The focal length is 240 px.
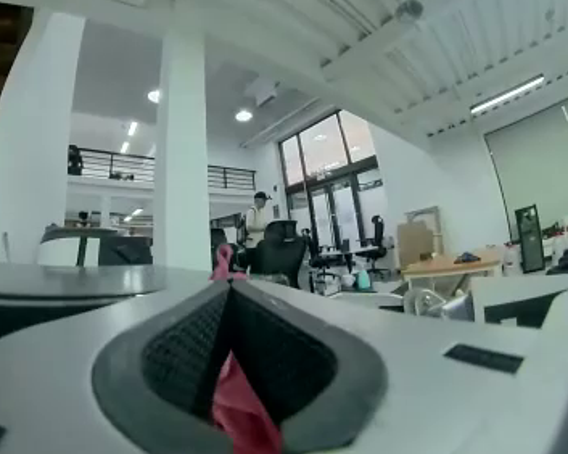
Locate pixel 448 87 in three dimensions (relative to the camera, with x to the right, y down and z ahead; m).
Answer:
(2.530, -1.832, 2.992)

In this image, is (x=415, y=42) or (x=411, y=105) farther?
(x=411, y=105)

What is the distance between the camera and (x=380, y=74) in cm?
256.0

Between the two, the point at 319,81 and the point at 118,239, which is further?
the point at 319,81

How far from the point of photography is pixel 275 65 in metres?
1.795

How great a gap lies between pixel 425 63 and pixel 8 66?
4263mm

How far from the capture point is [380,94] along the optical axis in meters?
3.030

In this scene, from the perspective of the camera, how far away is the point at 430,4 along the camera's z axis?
4.580ft

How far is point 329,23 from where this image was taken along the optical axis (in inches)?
65.35

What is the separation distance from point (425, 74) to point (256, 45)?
2.386 metres

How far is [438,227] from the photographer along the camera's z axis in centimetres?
498.3

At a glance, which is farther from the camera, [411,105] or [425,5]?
[411,105]

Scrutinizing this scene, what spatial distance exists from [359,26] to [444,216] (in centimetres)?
440.3

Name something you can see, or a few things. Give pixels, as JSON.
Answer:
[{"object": "cloth", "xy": [245, 417]}]

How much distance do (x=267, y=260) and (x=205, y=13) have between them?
79.91 inches

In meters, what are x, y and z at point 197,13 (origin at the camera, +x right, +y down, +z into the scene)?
(-0.542, -1.453, 1.172)

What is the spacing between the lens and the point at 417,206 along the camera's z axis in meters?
5.297

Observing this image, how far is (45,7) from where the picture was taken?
608 mm
